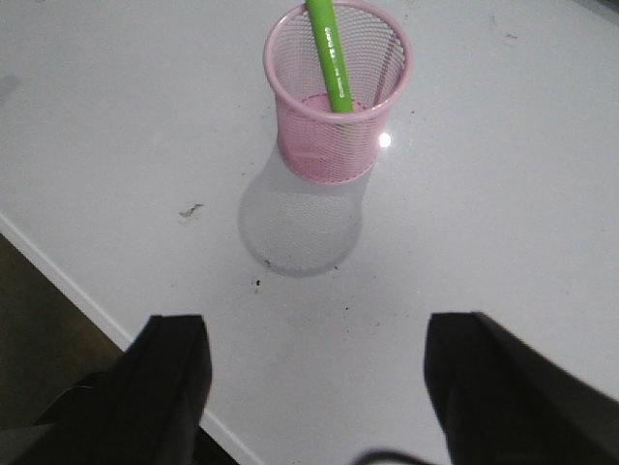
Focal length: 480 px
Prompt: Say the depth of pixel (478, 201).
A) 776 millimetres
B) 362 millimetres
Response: B

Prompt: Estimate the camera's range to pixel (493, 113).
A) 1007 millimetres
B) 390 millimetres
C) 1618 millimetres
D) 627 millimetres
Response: B

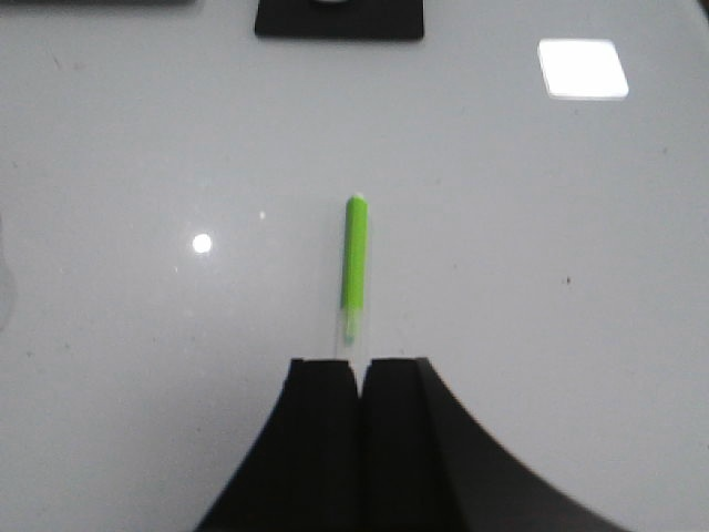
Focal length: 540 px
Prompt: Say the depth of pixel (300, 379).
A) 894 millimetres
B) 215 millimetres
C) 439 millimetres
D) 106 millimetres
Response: D

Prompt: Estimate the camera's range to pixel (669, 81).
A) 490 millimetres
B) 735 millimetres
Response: A

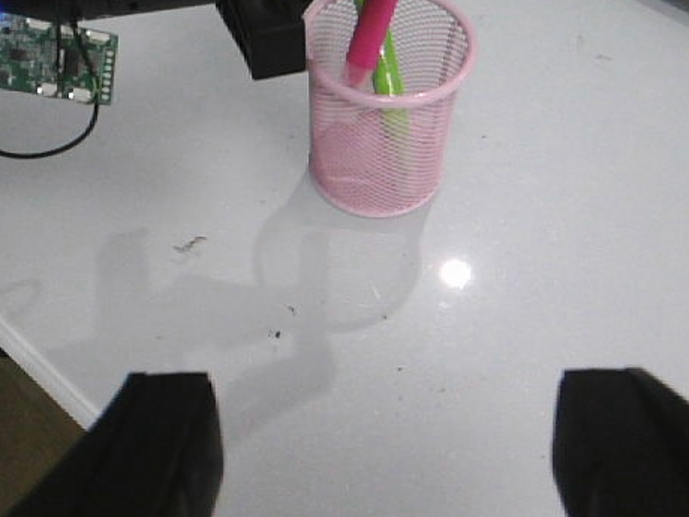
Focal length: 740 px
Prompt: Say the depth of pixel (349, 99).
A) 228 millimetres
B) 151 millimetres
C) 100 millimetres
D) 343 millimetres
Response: D

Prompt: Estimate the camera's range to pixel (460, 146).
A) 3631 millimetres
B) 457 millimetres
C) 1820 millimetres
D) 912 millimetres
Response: B

